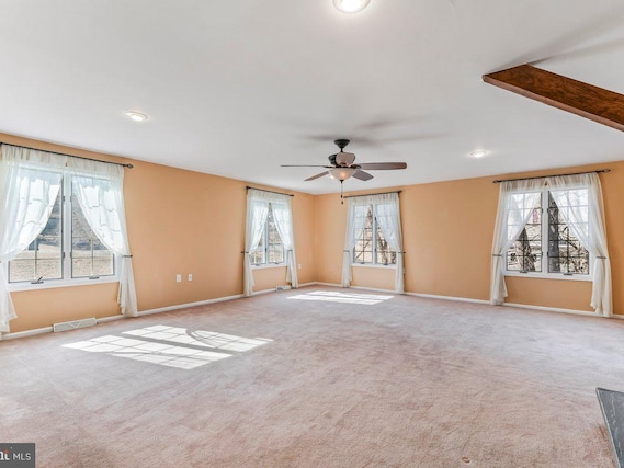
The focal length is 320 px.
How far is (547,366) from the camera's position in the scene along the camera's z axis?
3.28 meters

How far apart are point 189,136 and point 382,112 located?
246cm

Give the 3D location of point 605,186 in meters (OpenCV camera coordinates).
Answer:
(4.92, -0.79, 5.39)

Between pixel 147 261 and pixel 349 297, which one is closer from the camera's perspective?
pixel 147 261

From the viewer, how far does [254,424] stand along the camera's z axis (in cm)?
225

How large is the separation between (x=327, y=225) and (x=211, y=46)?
6901 millimetres

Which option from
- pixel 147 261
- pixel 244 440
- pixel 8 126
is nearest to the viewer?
pixel 244 440

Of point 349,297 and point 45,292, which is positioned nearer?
point 45,292

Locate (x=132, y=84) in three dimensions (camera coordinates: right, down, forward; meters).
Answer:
(-1.55, -1.29, 2.76)

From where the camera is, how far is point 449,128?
3.80 m

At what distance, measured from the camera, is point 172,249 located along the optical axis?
5.86 metres

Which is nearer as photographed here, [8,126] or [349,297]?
[8,126]

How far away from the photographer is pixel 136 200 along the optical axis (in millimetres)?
5353

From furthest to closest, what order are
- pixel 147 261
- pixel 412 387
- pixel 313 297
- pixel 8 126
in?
pixel 313 297
pixel 147 261
pixel 8 126
pixel 412 387

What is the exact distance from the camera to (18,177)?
412cm

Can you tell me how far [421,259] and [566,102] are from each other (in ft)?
16.9

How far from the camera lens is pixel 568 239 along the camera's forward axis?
580cm

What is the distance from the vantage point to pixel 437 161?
5.36 meters

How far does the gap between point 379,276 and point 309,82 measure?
6.03 meters

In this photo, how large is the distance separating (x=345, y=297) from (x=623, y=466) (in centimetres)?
550

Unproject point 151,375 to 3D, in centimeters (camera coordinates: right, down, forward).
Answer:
(-152, 134, 303)

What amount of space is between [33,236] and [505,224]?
7.69 meters

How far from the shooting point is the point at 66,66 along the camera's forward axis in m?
2.47
